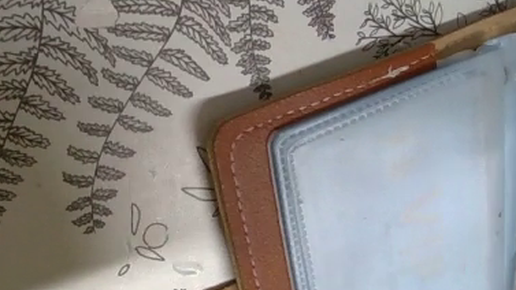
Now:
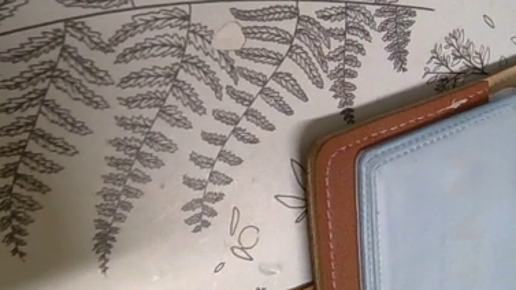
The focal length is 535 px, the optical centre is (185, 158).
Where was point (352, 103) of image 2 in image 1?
[267, 78]
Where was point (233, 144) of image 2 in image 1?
[120, 134]
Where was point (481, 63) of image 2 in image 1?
[432, 23]
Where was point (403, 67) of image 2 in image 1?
[329, 34]
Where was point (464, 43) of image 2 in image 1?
[407, 0]
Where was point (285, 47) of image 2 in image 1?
[171, 19]
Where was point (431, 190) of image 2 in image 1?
[372, 174]
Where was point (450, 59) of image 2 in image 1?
[391, 20]
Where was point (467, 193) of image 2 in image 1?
[417, 174]
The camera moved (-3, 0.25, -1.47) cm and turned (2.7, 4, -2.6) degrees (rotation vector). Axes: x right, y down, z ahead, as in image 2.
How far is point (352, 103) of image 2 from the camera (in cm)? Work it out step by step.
Same point in image 1: (267, 78)
Lens distortion: small
Without the rotation = (267, 78) rotated by (-2.7, -4, 2.6) degrees = (232, 107)
Shift in x = 232 − 352 = -120 px
Pixels from centre = 232 − 185 = 47 px
Depth = (focal length × move right − pixels from centre × move ahead) ÷ shift = (535 × (-3) − 47 × (-1.47)) ÷ (-120) = (-1605 − (-69.09)) ÷ (-120) = -1535.91 ÷ (-120) = 12.8 cm
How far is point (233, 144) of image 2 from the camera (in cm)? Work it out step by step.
Same point in image 1: (120, 134)
Lens distortion: small
Without the rotation = (120, 134) rotated by (-2.7, -4, 2.6) degrees = (82, 155)
Shift in x = 82 − 233 = -151 px
Pixels from centre = 82 − 185 = -103 px
Depth = (focal length × move right − pixels from centre × move ahead) ÷ shift = (535 × (-3) − (-103) × (-1.47)) ÷ (-151) = (-1605 − 151.41) ÷ (-151) = -1756.41 ÷ (-151) = 11.6 cm
